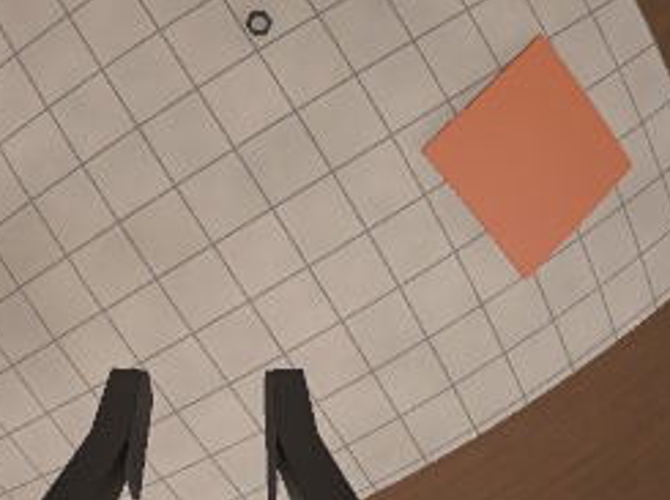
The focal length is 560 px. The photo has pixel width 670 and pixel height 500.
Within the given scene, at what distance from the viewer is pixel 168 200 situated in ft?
0.74

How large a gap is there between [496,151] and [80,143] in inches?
7.06

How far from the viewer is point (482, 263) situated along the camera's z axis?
249 mm

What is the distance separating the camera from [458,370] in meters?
0.26

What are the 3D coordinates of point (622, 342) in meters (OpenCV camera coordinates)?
(0.565, 0.183, 0.985)

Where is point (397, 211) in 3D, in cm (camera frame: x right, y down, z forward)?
(2.7, -1.6, 23.8)

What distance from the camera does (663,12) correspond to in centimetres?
85.4

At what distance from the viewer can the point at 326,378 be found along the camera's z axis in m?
0.25

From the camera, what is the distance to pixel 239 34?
0.21m

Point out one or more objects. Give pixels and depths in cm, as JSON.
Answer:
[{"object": "tile", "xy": [529, 157], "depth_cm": 23.8}]

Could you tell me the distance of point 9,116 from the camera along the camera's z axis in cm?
20.7

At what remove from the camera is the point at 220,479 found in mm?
258
